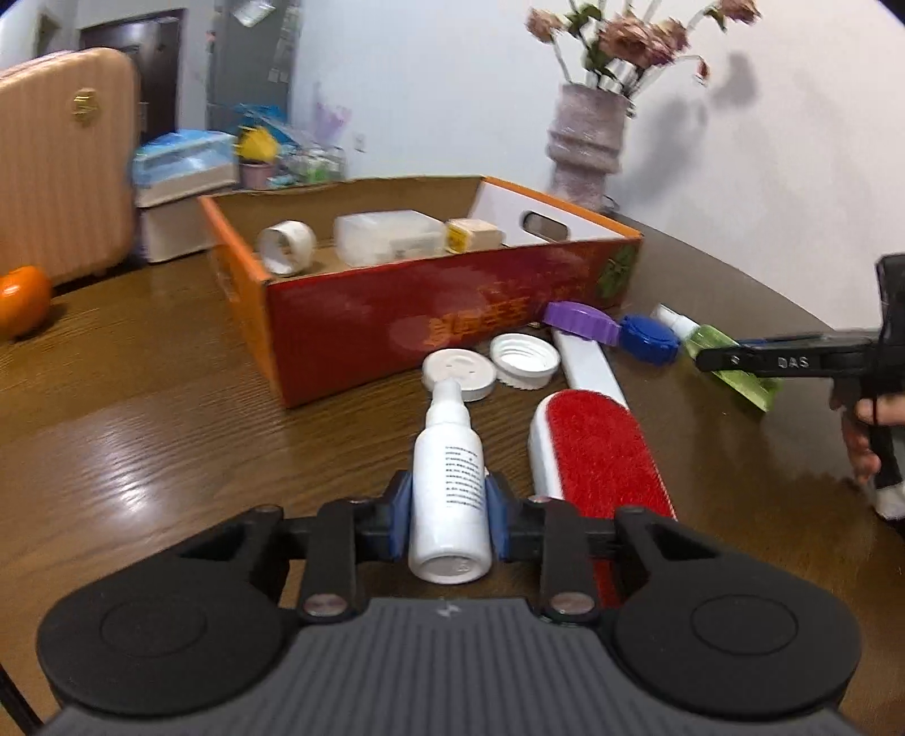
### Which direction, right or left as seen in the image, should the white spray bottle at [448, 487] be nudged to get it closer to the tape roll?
left

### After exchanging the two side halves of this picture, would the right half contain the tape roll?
yes

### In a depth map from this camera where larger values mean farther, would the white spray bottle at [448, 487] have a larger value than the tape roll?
no

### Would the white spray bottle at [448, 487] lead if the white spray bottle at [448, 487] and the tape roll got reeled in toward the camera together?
yes

